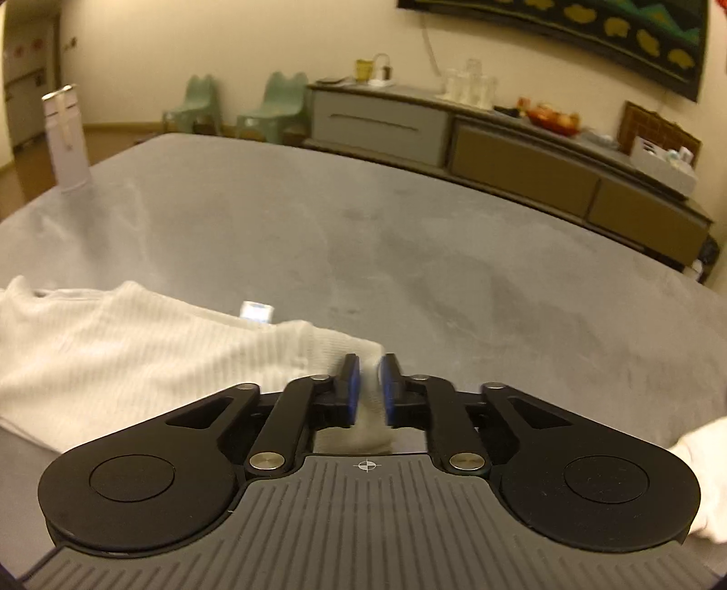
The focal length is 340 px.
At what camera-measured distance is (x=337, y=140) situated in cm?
138.1

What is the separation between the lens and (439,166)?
49.40 inches

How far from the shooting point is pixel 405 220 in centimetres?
33.2

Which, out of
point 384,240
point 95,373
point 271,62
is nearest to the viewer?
point 95,373

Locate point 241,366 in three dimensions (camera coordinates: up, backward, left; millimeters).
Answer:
(-36, -147, 61)

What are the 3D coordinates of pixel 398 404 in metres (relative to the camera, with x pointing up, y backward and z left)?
(-0.031, -0.089, -0.007)

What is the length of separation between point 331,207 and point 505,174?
39.76 inches

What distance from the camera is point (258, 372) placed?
14.6cm

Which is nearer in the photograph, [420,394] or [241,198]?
[420,394]

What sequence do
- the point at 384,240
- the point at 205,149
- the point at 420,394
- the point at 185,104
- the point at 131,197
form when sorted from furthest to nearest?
the point at 185,104 → the point at 205,149 → the point at 131,197 → the point at 384,240 → the point at 420,394

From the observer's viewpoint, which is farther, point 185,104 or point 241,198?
point 185,104

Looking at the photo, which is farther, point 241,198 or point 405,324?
point 241,198

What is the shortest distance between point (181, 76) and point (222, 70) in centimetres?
46.3

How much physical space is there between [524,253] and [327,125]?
4.279 ft

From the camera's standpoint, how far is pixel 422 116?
3.828 feet

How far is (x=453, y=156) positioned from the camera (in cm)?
118.6

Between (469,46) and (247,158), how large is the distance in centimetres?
131.4

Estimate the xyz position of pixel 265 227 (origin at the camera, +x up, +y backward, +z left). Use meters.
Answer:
(0.058, -0.301, 0.099)

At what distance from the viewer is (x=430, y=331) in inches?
8.63

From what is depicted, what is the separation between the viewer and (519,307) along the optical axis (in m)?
0.247

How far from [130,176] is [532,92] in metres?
1.509

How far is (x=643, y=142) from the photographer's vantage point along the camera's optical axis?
34.40 inches

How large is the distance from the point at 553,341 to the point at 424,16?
1.607 metres
